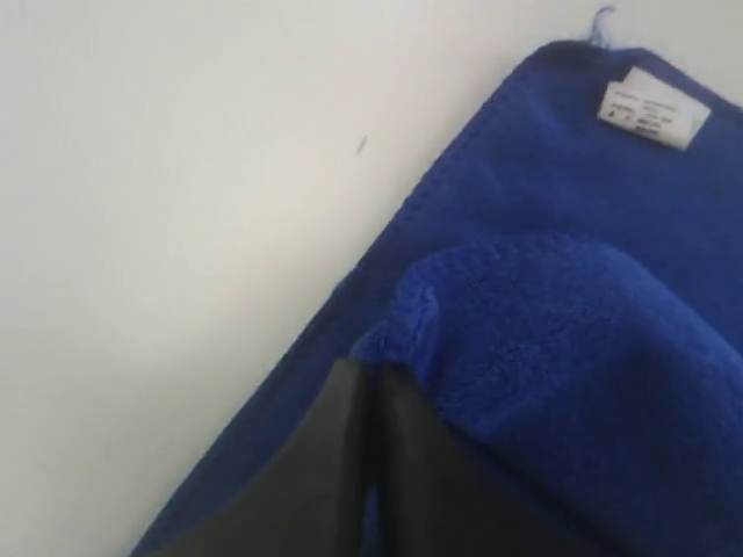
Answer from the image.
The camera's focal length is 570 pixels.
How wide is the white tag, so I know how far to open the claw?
1.9 cm
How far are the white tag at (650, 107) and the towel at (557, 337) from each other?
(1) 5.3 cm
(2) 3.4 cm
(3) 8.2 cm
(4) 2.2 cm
3
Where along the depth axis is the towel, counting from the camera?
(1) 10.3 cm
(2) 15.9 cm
2
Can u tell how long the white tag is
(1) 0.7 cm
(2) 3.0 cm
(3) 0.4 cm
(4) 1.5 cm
2
